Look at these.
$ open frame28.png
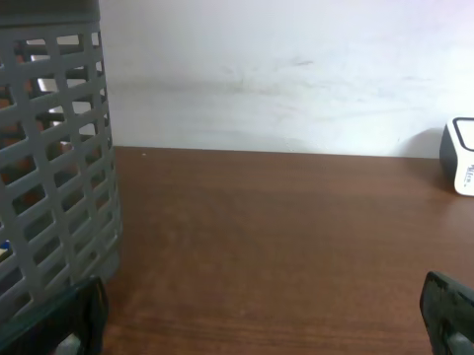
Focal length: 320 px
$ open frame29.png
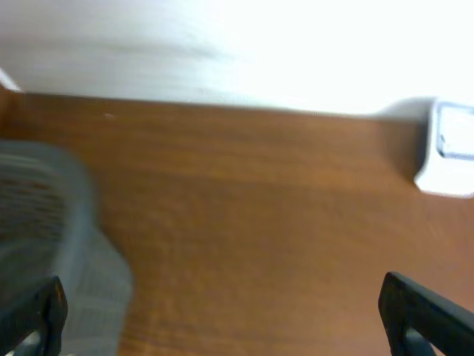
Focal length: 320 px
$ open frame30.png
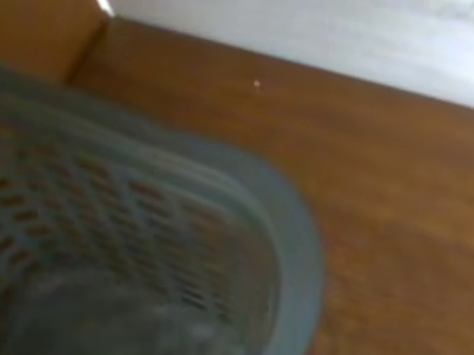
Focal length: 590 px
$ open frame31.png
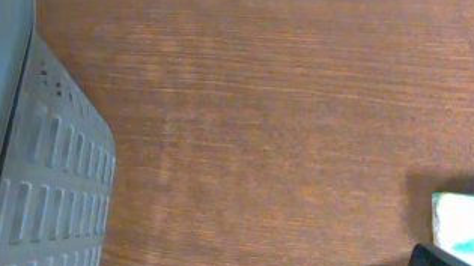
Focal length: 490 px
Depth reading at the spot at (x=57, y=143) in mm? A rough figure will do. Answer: 247 millimeters
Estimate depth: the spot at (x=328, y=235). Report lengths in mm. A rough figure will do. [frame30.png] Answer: 558 millimeters
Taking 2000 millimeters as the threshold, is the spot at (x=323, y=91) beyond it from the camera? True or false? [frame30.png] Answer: False
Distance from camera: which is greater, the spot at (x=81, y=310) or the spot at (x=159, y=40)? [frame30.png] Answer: The spot at (x=159, y=40)
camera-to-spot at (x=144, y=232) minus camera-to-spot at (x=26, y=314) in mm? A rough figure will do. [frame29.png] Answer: 438 millimeters
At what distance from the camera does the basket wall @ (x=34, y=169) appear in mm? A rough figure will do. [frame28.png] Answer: 235 millimeters
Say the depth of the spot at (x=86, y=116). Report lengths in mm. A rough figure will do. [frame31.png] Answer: 305 millimeters
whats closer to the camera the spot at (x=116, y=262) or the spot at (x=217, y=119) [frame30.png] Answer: The spot at (x=116, y=262)
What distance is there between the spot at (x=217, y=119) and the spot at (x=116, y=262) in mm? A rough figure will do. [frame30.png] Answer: 212 millimeters
